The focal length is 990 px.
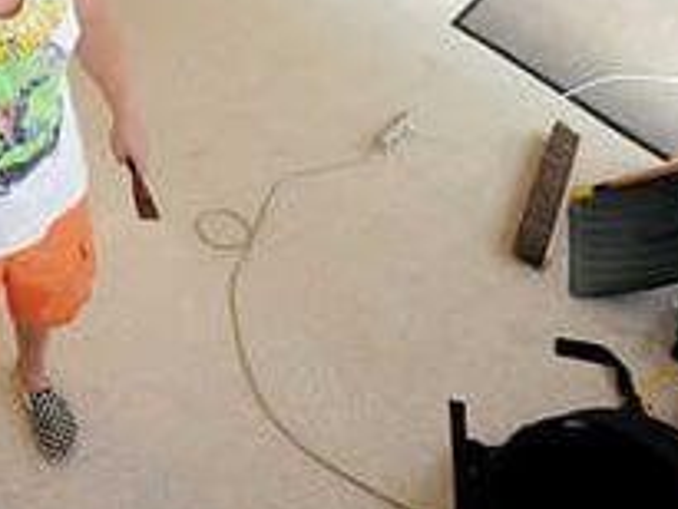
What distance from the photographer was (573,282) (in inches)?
104

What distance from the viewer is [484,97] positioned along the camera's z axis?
3173 millimetres

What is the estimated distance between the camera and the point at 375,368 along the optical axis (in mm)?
2378

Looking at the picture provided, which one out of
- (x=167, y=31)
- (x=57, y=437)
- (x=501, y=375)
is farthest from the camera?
(x=167, y=31)

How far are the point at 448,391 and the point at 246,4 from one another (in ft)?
5.33

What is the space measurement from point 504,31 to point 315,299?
141cm

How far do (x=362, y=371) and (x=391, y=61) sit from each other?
126cm

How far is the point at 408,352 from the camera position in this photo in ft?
7.97

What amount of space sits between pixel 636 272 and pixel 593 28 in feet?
4.01

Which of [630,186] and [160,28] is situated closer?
[630,186]

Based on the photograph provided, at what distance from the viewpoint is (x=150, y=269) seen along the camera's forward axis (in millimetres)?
2450

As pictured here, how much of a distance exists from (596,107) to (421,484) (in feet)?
4.99

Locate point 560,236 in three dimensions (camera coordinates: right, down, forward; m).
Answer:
(0.56, -0.05, 2.77)

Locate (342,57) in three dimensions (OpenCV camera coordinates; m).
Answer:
(0.00, -0.63, 3.22)

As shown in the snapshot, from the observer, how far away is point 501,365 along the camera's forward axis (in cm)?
244

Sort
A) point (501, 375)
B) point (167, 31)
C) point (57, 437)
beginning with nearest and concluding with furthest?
point (57, 437), point (501, 375), point (167, 31)

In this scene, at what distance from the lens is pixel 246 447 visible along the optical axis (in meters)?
2.15

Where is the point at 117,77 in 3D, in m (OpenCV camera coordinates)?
(-0.37, -0.30, 1.61)

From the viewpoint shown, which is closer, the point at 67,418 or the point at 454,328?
the point at 67,418

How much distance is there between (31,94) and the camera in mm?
1301

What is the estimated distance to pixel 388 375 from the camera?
7.77ft

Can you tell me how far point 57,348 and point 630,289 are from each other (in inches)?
55.1

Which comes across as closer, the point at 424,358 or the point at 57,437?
the point at 57,437
